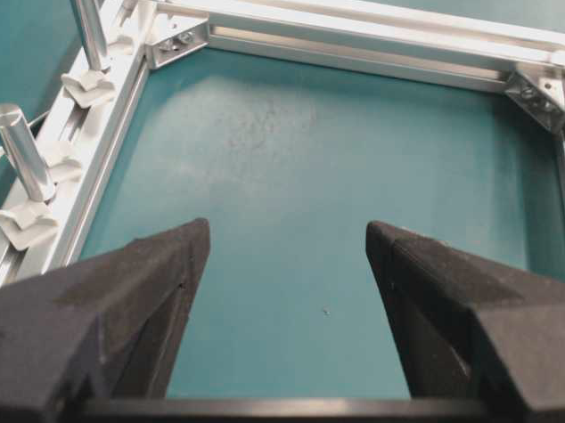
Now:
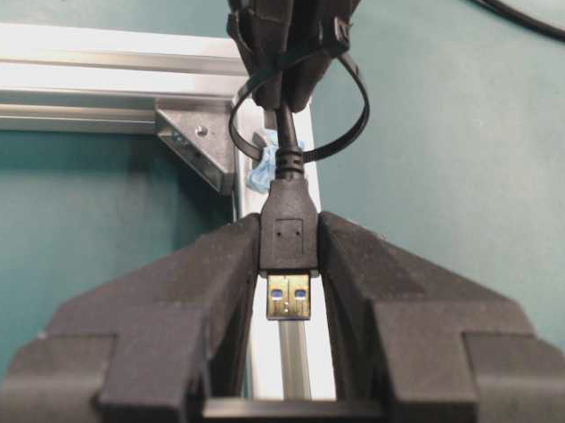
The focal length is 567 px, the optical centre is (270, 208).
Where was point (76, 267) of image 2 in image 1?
[454, 162]
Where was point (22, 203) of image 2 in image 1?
[417, 120]
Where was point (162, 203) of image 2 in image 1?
[506, 135]
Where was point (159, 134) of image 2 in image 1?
[506, 91]
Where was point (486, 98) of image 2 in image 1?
out of view
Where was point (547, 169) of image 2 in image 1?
out of view
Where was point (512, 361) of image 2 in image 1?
on the gripper
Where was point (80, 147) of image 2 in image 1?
[449, 94]
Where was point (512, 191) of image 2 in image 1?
out of view
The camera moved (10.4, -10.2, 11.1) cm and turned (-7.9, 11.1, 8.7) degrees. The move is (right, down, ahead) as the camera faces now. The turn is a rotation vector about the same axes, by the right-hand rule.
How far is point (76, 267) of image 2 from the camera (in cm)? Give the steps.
In image 1: (454, 162)
Lens distortion: small
Corrected for the turn = (454, 162) rotated by (7.9, -11.1, -8.7) degrees = (327, 67)
Parallax in x = 327 − 76 = 251 px
Pixels from centre = 327 − 270 = 57 px
Depth = (focal length × move right − pixels from centre × move ahead) / parallax = (567 × 10.4 − 57 × 11.1) / 251 = (5896.8 − 632.7) / 251 = 5264.1 / 251 = 21.0 cm
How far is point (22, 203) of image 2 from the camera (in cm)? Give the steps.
In image 1: (417, 120)
Lens distortion: small
Corrected for the turn = (417, 120) rotated by (7.9, -11.1, -8.7) degrees = (286, 28)
Parallax in x = 286 − 22 = 264 px
Pixels from centre = 286 − 270 = 16 px
Depth = (focal length × move right − pixels from centre × move ahead) / parallax = (567 × 10.4 − 16 × 11.1) / 264 = (5896.8 − 177.6) / 264 = 5719.2 / 264 = 21.7 cm
